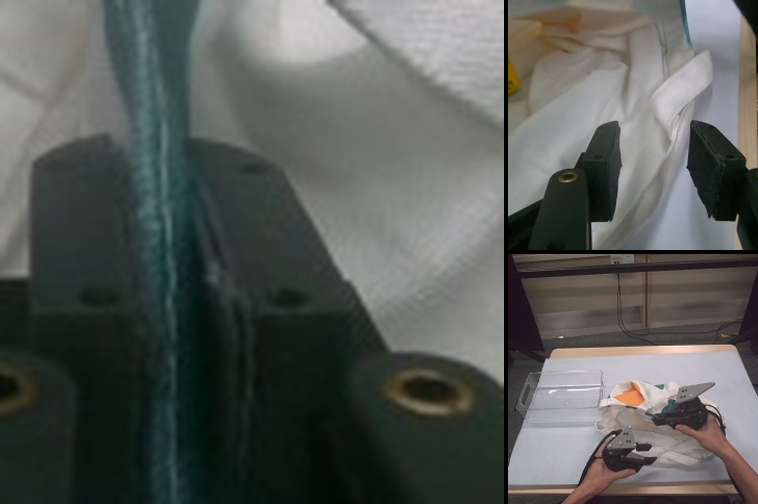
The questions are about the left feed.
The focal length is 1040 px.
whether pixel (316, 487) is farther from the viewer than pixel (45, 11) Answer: No.
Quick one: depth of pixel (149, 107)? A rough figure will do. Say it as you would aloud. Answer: Ten centimetres.
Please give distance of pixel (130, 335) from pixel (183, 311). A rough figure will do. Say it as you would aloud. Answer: One centimetre.
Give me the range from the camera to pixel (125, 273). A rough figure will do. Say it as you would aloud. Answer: Eight centimetres.
